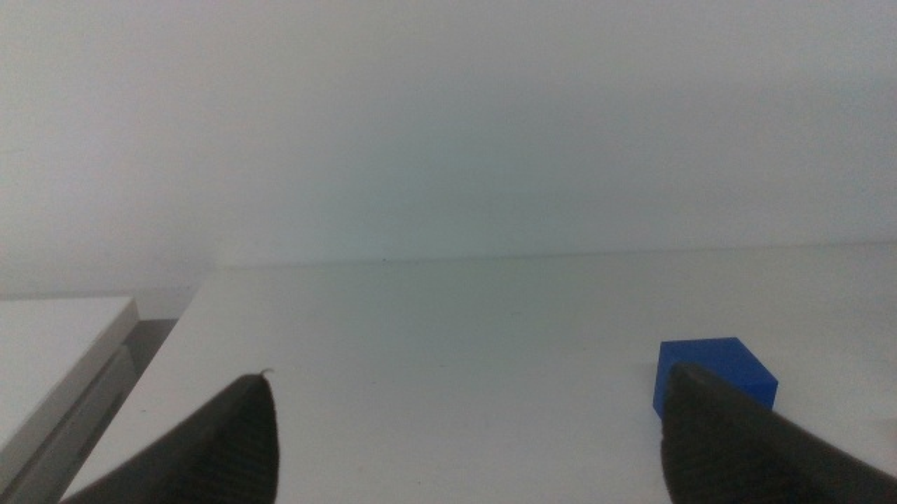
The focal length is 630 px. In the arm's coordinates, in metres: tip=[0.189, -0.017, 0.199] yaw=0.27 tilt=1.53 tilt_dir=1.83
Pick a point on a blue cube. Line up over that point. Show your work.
Blue cube: at (716, 354)
Going straight down, the gripper lands: below the image
Gap right in the image: about 0.163 m
Gap up in the image: about 0.233 m
Image right, in the arm's axes = (cos(yaw), sin(yaw)) = (cos(0.27), sin(0.27)) = (0.964, 0.267)
Image up, in the arm's axes = (-sin(yaw), cos(yaw)) = (-0.267, 0.964)
Move = gap right * image right + gap up * image up = 0.163 * (0.964, 0.267) + 0.233 * (-0.267, 0.964) = (0.095, 0.268) m
New position = tip + move = (0.189, -0.017) + (0.095, 0.268) = (0.284, 0.251) m
Length of the move = sqrt(0.095^2 + 0.268^2) = 0.284 m
Lined up already (within 0.02 m)? 0.284 >= 0.02, so no
